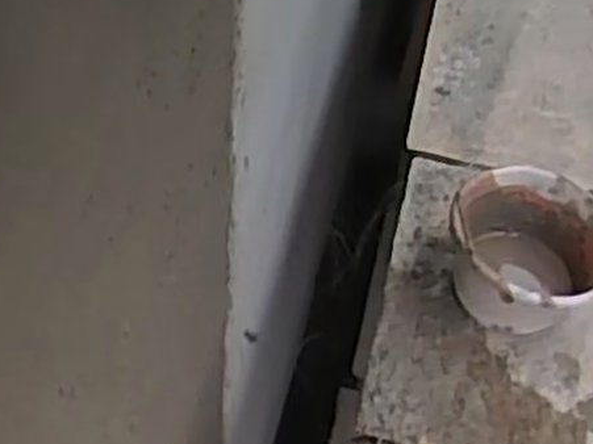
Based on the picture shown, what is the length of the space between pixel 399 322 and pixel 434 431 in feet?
0.558

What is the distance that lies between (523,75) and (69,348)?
122.0 centimetres

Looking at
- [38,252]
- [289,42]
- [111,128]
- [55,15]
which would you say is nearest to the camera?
[55,15]

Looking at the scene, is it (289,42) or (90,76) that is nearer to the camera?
(90,76)

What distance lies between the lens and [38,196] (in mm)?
612

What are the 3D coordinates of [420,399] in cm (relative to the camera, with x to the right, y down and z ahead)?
(17.0, 24.7, 137.5)

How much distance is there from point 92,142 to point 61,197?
0.055 metres

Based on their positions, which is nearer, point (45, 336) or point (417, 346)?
point (45, 336)

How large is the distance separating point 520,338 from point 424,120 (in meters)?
0.448

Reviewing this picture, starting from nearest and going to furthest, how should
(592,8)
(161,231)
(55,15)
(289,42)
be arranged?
(55,15) < (161,231) < (289,42) < (592,8)

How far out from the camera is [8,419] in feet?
2.141

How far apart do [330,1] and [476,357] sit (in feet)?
3.462

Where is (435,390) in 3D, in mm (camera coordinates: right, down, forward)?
(193, 236, 1387)

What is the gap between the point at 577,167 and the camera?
1608 mm

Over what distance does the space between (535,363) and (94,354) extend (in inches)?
31.01

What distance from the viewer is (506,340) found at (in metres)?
1.438

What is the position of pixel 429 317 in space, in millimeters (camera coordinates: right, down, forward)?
(194, 140, 1465)

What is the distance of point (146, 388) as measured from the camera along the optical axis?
3.457 ft

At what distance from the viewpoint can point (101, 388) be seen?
2.908 feet

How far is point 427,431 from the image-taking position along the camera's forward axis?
1.351 m

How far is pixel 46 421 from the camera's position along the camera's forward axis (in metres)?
0.737

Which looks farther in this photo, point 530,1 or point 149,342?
point 530,1

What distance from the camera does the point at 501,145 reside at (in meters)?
1.672
